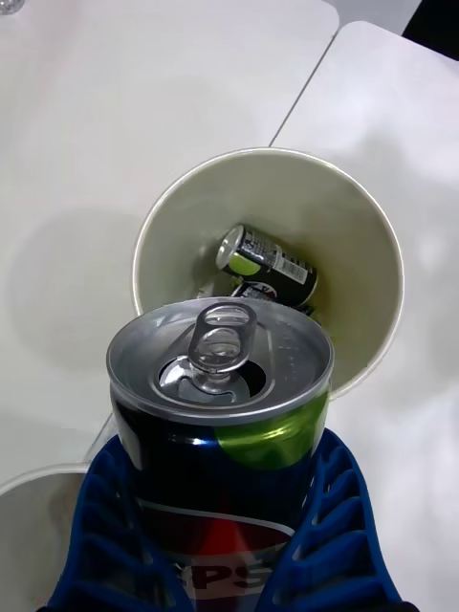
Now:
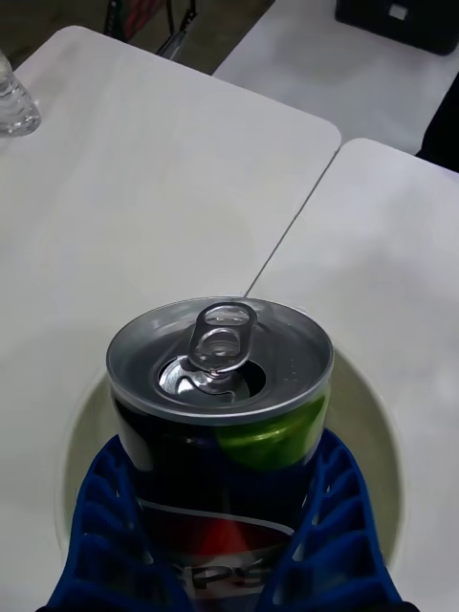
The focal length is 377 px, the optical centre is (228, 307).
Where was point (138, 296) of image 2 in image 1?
[146, 179]
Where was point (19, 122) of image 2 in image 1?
out of view
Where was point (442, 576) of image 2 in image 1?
[410, 392]
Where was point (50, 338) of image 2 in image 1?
[66, 220]
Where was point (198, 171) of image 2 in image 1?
[194, 53]
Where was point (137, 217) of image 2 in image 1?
[137, 101]
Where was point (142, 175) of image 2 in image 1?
[138, 57]
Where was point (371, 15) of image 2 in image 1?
out of view
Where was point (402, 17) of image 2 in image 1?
out of view
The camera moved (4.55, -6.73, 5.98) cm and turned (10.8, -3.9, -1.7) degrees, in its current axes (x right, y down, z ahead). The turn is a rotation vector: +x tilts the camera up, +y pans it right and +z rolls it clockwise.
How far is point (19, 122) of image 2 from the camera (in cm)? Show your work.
Same point in image 1: out of view, so can't triangulate
Estimated depth ≈ 60.5 cm
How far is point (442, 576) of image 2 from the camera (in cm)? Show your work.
Same point in image 1: (410, 392)
Lens distortion: small
With the camera's turn undone = (410, 392) rotated by (-10.8, 3.9, 1.7) degrees = (452, 482)
Shift in y = 482 − 576 = -94 px
Pixels from centre = 482 − 307 = 175 px
Depth = (focal length × move down − pixels from centre × move ahead) ÷ shift = (377 × (-6.73) − 175 × 5.98) ÷ (-94) = (-2537.21 − 1046.5) ÷ (-94) = -3583.71 ÷ (-94) = 38.1 cm
